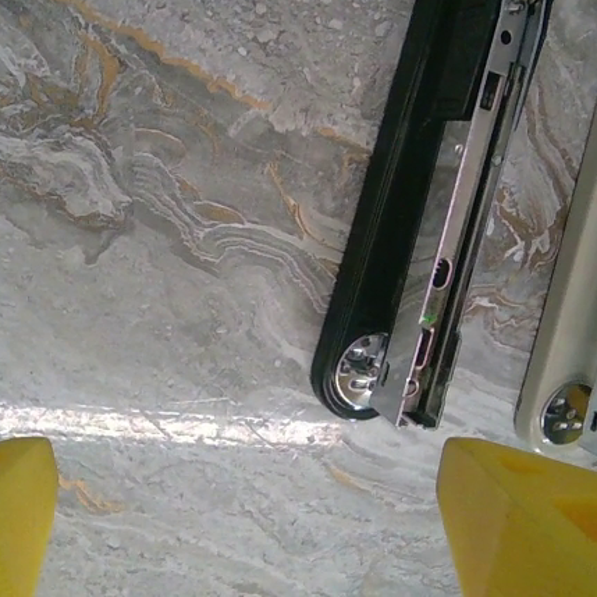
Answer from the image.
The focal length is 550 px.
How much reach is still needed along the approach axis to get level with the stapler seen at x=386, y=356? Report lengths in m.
0.076

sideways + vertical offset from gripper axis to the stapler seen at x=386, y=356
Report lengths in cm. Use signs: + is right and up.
(4.5, -3.0)

